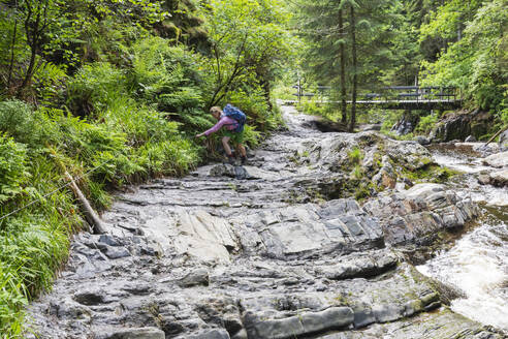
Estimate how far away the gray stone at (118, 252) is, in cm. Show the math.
Edges: (104, 253), (130, 253)
Physical size ≈ 30.4 cm
Size in the image = 130 - 104 = 26 px
Focal length ≈ 310 px
Distance from the camera = focal length × physical size / size in the image = 310 × 30.4 / 26 = 362.5 cm
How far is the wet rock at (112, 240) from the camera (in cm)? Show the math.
Edges: (99, 236), (123, 244)
Physical size ≈ 31.9 cm
Size in the image = √((123 - 99)² + (244 - 236)²) = 25 px
Distance from the camera = focal length × physical size / size in the image = 310 × 31.9 / 25 = 395.6 cm
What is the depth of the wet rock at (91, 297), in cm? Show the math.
Edges: (73, 298), (104, 298)
Physical size ≈ 28.1 cm
Size in the image = 104 - 73 = 31 px
Distance from the camera = focal length × physical size / size in the image = 310 × 28.1 / 31 = 281.0 cm
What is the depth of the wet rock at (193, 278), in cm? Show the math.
Edges: (178, 281), (209, 279)
Physical size ≈ 33.4 cm
Size in the image = √((209 - 178)² + (281 - 279)²) = 31 px
Distance from the camera = focal length × physical size / size in the image = 310 × 33.4 / 31 = 334.0 cm
